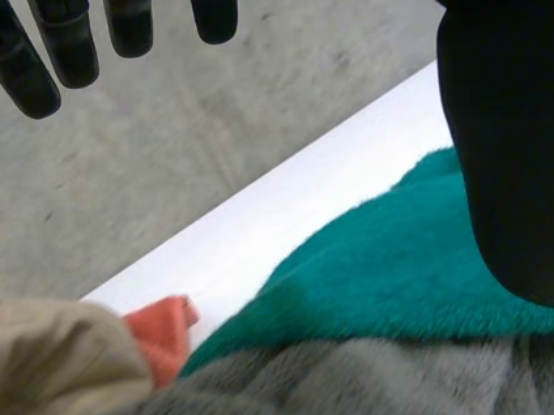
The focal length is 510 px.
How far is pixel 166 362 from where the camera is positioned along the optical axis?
0.342 m

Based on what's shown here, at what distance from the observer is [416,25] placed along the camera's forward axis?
2.481 feet

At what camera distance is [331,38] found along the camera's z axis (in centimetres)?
69.4

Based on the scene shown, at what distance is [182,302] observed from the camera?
0.413 metres
